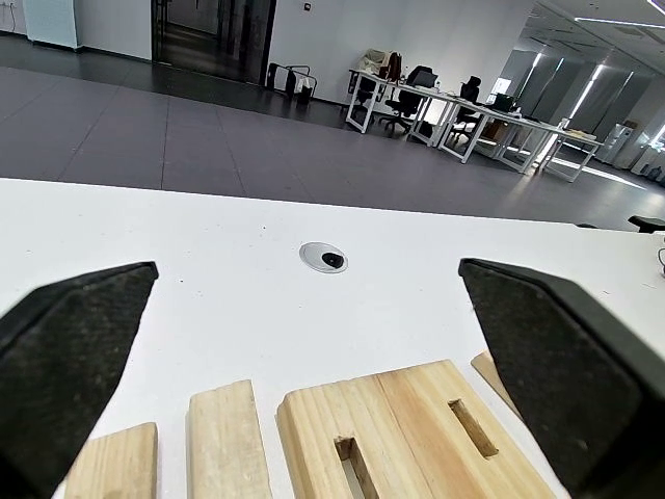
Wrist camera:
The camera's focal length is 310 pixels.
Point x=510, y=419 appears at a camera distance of 251 mm.
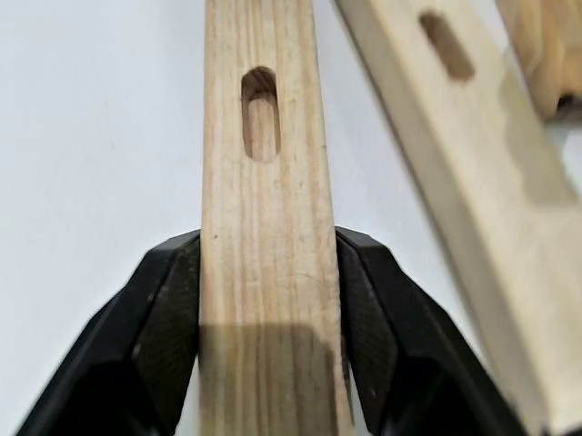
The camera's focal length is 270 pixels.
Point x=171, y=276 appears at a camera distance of 64 mm.
